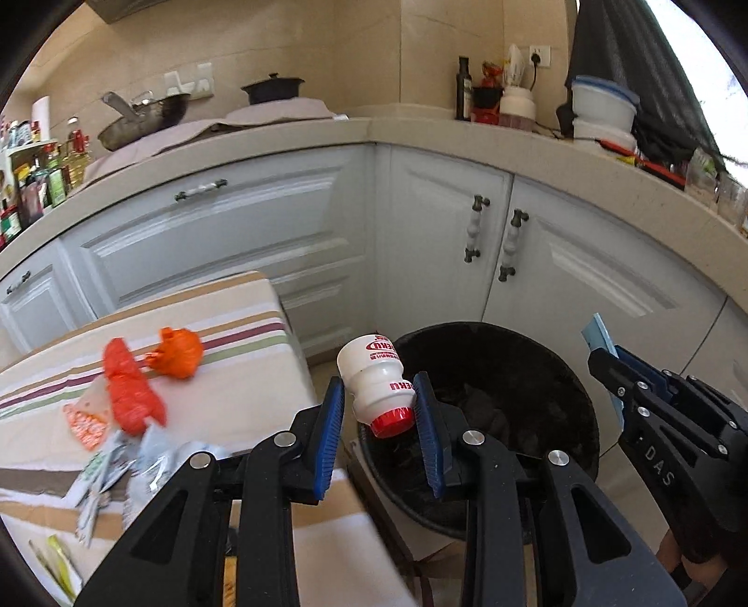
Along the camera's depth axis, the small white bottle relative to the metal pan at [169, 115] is closer.
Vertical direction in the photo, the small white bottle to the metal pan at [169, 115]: up.
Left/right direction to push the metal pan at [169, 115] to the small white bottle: right.
